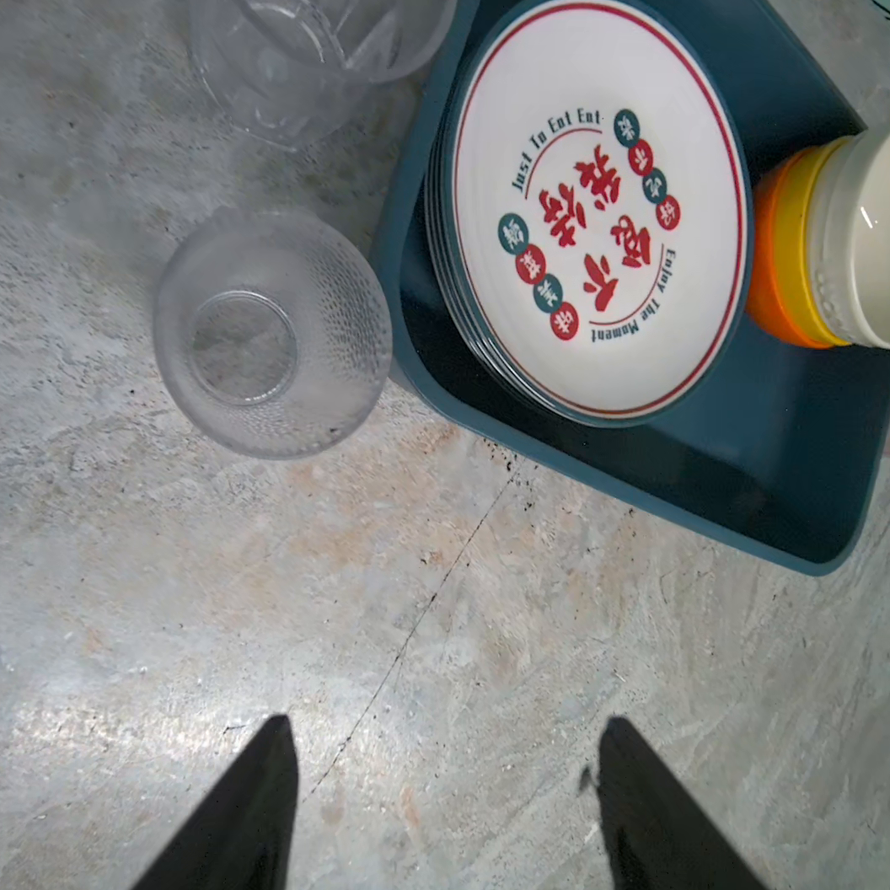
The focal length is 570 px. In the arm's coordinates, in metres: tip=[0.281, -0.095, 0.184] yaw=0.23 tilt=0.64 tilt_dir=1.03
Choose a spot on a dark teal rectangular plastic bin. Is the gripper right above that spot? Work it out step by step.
Dark teal rectangular plastic bin: pixel (753, 464)
Spot straight below the gripper: (254, 533)
Error right in the image: about 0.344 m
Error up in the image: about 0.012 m
Image right, in the arm's axes = (cos(yaw), sin(yaw)) = (cos(0.23), sin(0.23)) = (0.974, 0.228)
Image up, in the arm's axes = (-sin(yaw), cos(yaw)) = (-0.228, 0.974)
Move = error right * image right + error up * image up = 0.344 * (0.974, 0.228) + 0.012 * (-0.228, 0.974) = (0.332, 0.090) m
Target = tip + move = (0.281, -0.095) + (0.332, 0.090) = (0.613, -0.005) m
Distance to move = sqrt(0.332^2 + 0.090^2) = 0.344 m
Lined up (within 0.02 m)? 0.344 >= 0.02, so no
